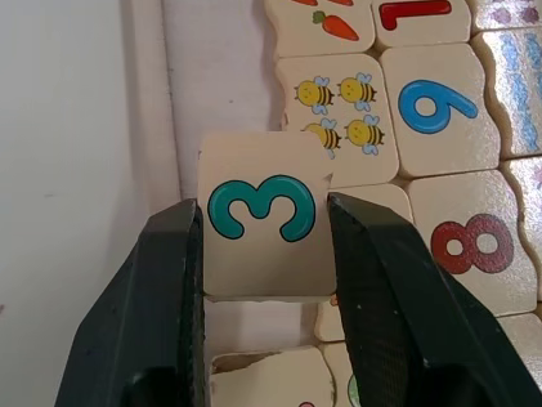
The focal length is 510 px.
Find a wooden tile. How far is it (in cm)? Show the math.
Pixel: (444, 126)
Opposite edges: (430, 47), (453, 171)
Size in the image = sqrt((453 - 430)^2 + (171 - 47)^2) = 126 px
Actual size ≈ 3.4 cm
Depth = focal length * actual size / size in the image = 510 * 3.4 / 126 = 13.8 cm
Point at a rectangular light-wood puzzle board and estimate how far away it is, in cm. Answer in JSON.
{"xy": [373, 12], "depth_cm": 13.8}
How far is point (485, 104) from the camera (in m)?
0.133
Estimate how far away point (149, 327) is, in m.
0.062
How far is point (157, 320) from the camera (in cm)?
6.3
